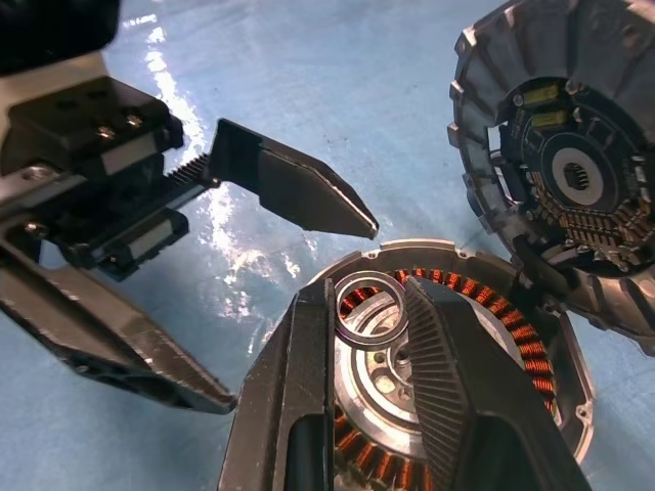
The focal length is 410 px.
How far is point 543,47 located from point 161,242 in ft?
0.435

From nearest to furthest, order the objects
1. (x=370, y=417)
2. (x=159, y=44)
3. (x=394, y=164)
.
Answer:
(x=370, y=417) < (x=394, y=164) < (x=159, y=44)

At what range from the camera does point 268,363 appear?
71 mm

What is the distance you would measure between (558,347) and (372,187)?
131 mm

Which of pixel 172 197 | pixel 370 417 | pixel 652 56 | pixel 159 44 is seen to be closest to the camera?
pixel 652 56

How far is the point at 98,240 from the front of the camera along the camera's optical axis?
130 mm

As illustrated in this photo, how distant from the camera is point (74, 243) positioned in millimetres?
125

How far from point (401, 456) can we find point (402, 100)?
0.794ft

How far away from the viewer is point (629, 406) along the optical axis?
0.143 metres

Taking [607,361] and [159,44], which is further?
[159,44]

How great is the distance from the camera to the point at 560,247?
0.387ft

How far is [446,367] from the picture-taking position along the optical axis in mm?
70

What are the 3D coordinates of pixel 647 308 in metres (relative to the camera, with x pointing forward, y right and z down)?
(0.094, 0.077, 0.015)

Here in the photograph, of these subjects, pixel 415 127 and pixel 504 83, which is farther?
pixel 415 127

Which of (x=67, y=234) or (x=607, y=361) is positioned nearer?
(x=67, y=234)

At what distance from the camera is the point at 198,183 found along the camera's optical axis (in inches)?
6.33

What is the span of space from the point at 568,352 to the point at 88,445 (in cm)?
17.1

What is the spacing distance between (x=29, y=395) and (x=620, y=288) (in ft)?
0.699

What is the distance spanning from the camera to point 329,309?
0.082 metres

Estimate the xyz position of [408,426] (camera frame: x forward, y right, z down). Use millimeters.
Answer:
(119, 26, 54)

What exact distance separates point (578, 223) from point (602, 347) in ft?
0.262

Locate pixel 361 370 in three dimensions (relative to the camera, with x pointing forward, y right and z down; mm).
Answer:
(131, 13, 41)

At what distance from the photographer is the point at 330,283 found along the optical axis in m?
0.098
